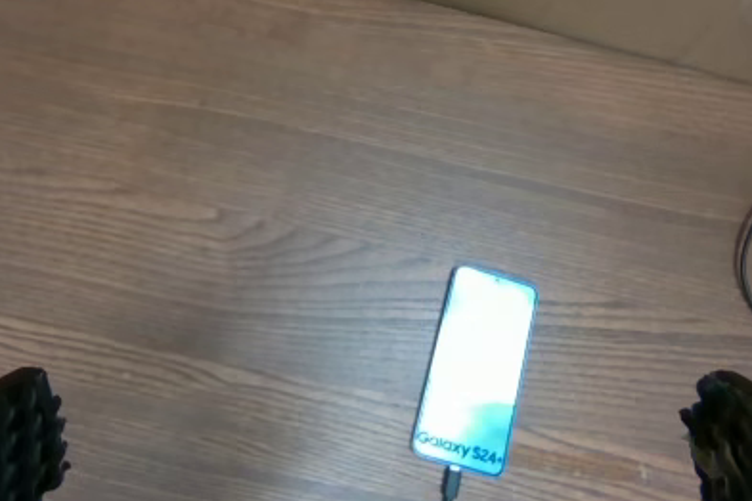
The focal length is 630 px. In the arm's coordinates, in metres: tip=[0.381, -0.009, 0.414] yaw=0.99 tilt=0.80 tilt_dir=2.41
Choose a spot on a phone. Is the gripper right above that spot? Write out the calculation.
Phone: pixel (471, 387)
Going straight down, the gripper lands at: (274, 398)
Offset right in the image ≈ 0.159 m
Offset up in the image ≈ 0.011 m
Image right, in the arm's axes = (cos(yaw), sin(yaw)) = (cos(0.99), sin(0.99)) = (0.549, 0.836)
Image up, in the arm's axes = (-sin(yaw), cos(yaw)) = (-0.836, 0.549)
Move = offset right * image right + offset up * image up = 0.159 * (0.549, 0.836) + 0.011 * (-0.836, 0.549) = (0.078, 0.139) m
Target = tip + move = (0.381, -0.009) + (0.078, 0.139) = (0.459, 0.130) m
Length of the move = sqrt(0.078^2 + 0.139^2) = 0.159 m
Lined up (within 0.02 m)? 0.159 >= 0.02, so no
